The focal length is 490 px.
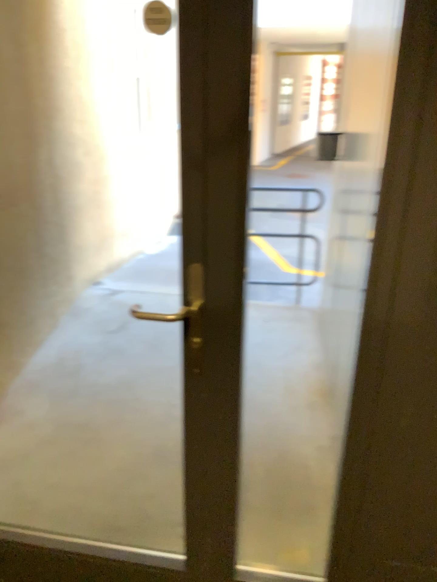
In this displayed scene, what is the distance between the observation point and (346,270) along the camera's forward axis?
1.99 m

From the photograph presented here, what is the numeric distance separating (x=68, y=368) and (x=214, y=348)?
1.92 m

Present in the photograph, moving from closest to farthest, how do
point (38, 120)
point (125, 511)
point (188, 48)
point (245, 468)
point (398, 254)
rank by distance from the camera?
point (188, 48) → point (398, 254) → point (125, 511) → point (245, 468) → point (38, 120)

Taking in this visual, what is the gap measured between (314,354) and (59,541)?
1.69 m

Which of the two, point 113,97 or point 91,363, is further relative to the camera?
point 113,97

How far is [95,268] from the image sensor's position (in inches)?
154

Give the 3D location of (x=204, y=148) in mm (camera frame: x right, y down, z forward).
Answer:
(-26, -278, 996)

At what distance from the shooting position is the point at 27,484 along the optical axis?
203 cm

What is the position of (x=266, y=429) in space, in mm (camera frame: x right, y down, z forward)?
(239, 711, 2406)

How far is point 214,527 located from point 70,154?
3.00 meters

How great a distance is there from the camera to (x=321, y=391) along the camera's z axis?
2656 mm

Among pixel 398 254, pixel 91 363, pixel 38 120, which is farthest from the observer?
pixel 38 120

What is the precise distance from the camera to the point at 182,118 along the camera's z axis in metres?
0.98

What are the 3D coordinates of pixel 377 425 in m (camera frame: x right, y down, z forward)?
(0.38, 0.33, 1.17)

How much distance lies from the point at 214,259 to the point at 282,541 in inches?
46.6

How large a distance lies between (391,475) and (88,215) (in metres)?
3.14

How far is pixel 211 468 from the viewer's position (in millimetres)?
1299

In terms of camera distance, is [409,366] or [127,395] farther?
[127,395]

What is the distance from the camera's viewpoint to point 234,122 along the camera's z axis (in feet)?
3.18

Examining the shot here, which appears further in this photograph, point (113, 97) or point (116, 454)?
point (113, 97)

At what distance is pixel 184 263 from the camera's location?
1.11 m

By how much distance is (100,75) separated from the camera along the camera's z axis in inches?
129

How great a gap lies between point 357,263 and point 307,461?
3.00 feet
